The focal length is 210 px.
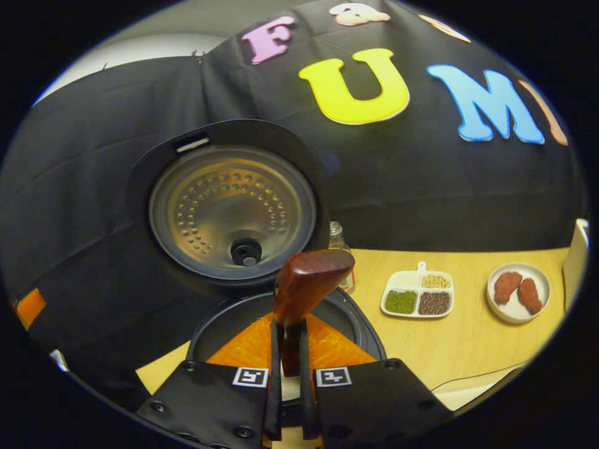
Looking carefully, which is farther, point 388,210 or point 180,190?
point 388,210

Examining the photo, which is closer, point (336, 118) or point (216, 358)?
point (216, 358)

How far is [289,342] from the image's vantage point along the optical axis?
10.1 cm

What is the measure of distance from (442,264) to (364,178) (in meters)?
0.39

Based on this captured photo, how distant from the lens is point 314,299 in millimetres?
86

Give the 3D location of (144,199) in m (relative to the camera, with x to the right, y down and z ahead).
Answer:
(-0.162, -0.031, 0.162)

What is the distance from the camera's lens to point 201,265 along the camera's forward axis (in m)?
0.24

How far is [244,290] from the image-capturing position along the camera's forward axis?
0.24 m

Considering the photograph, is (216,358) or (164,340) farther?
(164,340)

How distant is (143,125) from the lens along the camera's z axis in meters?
0.60

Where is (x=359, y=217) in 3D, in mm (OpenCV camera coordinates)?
(209, -26, 674)

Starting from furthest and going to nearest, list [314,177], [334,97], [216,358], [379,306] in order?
1. [334,97]
2. [379,306]
3. [314,177]
4. [216,358]

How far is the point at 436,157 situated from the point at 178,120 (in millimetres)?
1104

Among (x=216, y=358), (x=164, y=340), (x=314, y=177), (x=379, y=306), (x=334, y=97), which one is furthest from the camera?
(x=164, y=340)

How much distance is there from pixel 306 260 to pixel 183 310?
0.95 m

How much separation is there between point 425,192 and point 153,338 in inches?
50.39

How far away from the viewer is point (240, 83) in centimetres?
68.9

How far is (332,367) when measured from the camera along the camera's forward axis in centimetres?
6.9

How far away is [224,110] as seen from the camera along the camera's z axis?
2.519 ft

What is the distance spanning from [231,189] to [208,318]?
0.641 ft

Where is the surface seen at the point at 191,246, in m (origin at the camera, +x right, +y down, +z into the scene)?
(-0.137, 0.031, 0.226)

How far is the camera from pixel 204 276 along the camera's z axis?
0.23 meters

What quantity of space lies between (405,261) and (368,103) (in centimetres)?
56.9
